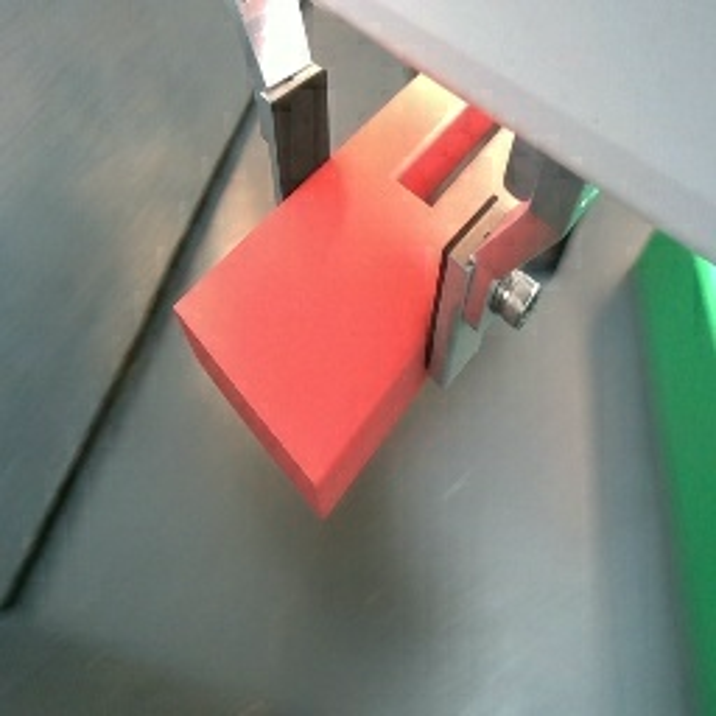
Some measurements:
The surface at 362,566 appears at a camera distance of 0.19 m.
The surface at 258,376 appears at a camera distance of 0.13 m.
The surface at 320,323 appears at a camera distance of 0.13 m.
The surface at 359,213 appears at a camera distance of 0.15 m.
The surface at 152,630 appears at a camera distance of 0.18 m.
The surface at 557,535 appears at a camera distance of 0.20 m.
